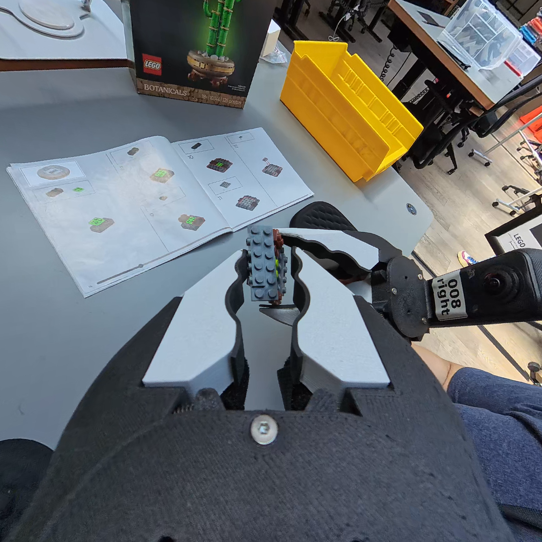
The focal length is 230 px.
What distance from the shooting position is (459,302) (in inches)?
7.20

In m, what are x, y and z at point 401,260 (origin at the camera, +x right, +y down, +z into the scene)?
(0.119, -0.009, 0.207)

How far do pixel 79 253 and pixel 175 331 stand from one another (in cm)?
25.0

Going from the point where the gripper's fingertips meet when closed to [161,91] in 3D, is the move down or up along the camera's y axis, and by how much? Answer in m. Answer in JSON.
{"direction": "up", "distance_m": 0.285}

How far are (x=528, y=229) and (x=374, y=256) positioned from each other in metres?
0.78

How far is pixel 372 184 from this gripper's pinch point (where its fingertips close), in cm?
50.3

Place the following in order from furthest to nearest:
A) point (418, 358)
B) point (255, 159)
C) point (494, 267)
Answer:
point (255, 159), point (494, 267), point (418, 358)

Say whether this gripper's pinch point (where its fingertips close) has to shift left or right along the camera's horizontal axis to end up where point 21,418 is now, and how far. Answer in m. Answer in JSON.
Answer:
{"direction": "left", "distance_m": 0.206}

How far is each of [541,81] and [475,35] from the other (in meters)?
0.45

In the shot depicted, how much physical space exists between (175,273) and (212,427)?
25.8 cm

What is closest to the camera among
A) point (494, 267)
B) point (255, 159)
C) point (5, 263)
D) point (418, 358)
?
point (418, 358)

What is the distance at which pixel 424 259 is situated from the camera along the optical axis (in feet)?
6.07

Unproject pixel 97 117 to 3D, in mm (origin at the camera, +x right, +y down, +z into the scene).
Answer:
(-247, -219, 324)

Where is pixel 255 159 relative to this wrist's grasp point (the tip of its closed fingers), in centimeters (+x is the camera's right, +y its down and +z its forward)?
(-2.9, -19.1, 26.7)

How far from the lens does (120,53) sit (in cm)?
38.4

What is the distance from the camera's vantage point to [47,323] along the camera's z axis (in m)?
0.22

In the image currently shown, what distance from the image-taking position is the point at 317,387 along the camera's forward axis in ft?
0.23

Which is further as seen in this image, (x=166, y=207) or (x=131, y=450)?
(x=166, y=207)

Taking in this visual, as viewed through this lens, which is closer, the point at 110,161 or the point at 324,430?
the point at 324,430

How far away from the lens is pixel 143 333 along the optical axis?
0.257 feet

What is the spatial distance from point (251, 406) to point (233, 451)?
9.62 inches

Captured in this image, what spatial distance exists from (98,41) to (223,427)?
1.934 ft

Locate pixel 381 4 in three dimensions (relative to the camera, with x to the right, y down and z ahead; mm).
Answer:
(1559, -3751, 3199)

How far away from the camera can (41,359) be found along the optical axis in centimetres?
20.7

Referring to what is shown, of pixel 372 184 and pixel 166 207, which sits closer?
pixel 166 207

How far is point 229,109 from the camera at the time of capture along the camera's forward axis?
1.464 ft

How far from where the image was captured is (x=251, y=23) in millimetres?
338
